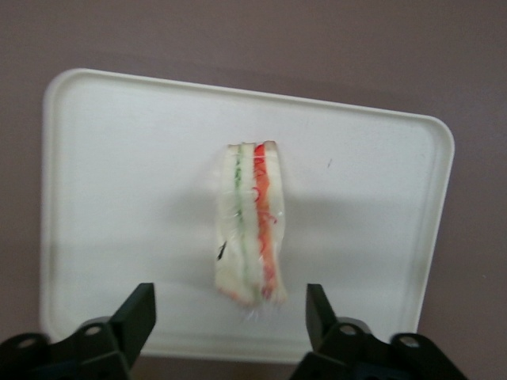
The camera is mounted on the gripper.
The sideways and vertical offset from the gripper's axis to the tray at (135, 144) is 9.8 centimetres to the left and 7.7 centimetres up.
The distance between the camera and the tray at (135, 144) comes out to 28.1 centimetres.
